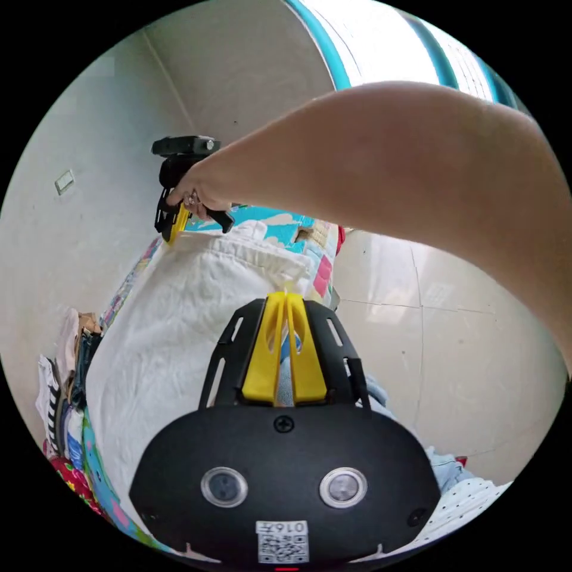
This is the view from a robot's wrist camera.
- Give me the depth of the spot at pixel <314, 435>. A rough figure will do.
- 0.04 metres
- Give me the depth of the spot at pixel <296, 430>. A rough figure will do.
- 0.04 metres
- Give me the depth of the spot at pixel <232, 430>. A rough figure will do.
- 0.04 metres
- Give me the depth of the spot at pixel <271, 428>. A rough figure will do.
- 0.04 metres
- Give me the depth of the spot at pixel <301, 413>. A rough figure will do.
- 0.05 metres
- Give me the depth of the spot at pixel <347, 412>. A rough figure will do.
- 0.05 metres
